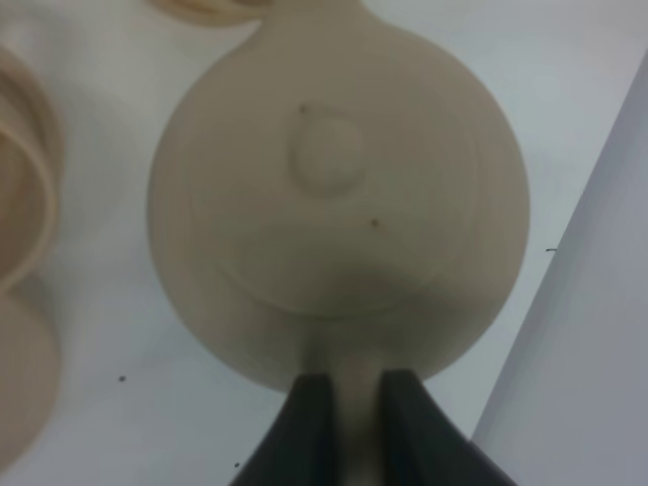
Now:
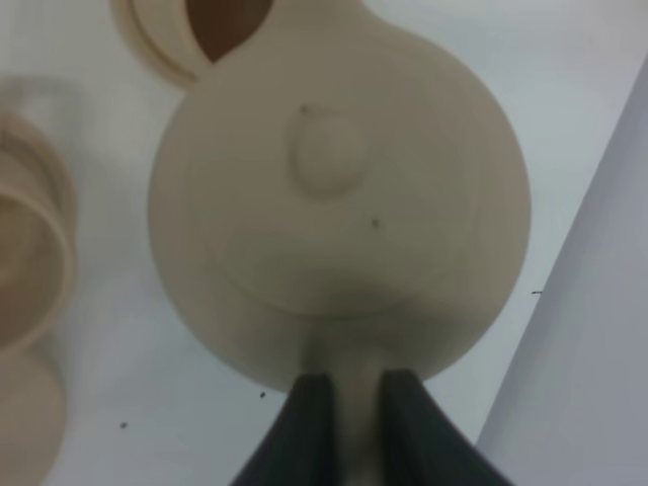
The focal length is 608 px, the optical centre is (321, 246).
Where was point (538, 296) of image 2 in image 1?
[552, 254]
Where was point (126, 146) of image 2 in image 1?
[115, 81]
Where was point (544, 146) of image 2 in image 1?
[561, 97]
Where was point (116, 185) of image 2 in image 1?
[106, 125]
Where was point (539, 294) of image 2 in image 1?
[553, 251]
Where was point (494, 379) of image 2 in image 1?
[504, 342]
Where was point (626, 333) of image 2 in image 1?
[641, 295]
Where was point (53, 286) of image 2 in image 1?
[36, 225]
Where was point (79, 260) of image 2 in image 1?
[69, 204]
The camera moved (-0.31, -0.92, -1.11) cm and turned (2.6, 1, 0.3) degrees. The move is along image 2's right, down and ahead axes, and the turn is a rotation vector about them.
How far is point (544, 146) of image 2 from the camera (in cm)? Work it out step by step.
Match in image 1: (561, 97)
Lens distortion: small
With the camera's turn undone = (561, 97) rotated by (-2.6, -1, -0.3) degrees = (546, 126)
Parallax in y = 126 − 146 = -20 px
Pixels from centre = 126 − 246 = -120 px
Depth = (focal length × move down − pixels from centre × move ahead) / parallax = (608 × (-0.92) − (-120) × (-1.11)) / (-20) = (-559.36 − 133.2) / (-20) = -692.56 / (-20) = 34.6 cm
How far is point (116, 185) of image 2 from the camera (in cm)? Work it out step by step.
Match in image 1: (106, 125)
Lens distortion: small
With the camera's turn undone = (106, 125) rotated by (-2.6, -1, -0.3) degrees = (95, 154)
Parallax in y = 154 − 185 = -31 px
Pixels from centre = 154 − 246 = -92 px
Depth = (focal length × move down − pixels from centre × move ahead) / parallax = (608 × (-0.92) − (-92) × (-1.11)) / (-31) = (-559.36 − 102.12) / (-31) = -661.48 / (-31) = 21.3 cm
